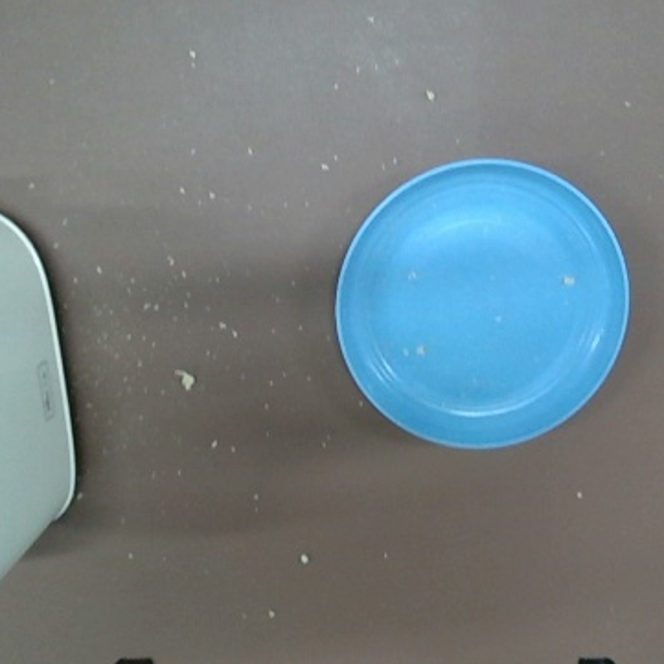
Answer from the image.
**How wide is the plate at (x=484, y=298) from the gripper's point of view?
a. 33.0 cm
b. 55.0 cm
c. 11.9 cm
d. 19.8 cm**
d

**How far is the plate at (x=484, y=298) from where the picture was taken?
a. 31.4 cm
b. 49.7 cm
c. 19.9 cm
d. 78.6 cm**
b

